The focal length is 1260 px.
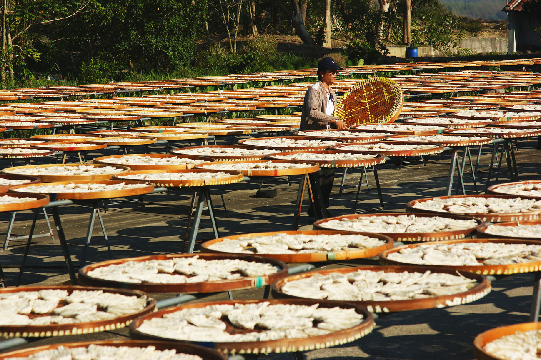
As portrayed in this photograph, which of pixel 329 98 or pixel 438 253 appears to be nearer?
pixel 438 253

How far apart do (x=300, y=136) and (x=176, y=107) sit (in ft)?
28.9

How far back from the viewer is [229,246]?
584cm

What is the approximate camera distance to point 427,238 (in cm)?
593

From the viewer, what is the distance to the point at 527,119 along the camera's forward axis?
15055 millimetres

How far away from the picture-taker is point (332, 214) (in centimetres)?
1537

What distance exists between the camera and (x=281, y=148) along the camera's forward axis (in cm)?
1172

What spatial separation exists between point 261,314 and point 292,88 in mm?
26214

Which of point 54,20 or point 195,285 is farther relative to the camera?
point 54,20

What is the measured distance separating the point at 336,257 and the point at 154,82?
3279cm

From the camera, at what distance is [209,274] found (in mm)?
5004

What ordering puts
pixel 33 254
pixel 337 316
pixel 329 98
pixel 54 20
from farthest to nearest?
pixel 54 20 → pixel 329 98 → pixel 33 254 → pixel 337 316

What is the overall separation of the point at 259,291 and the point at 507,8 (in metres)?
67.8

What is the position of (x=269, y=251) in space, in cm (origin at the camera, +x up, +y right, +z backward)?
(-32, -1, -565)

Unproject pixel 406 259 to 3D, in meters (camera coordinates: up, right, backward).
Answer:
(-0.33, 0.57, -5.30)

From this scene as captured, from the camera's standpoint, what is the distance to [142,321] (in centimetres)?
406

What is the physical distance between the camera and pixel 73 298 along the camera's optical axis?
4516 mm

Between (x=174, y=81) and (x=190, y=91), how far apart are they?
3361 mm

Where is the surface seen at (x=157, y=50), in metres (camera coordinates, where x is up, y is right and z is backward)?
(6.06, -5.26, -58.97)

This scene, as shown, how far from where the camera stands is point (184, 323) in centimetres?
405

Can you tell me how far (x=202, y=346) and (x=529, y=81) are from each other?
2554 centimetres

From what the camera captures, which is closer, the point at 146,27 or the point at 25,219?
the point at 25,219

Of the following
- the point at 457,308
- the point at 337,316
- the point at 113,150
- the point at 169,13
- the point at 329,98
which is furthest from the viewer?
the point at 169,13
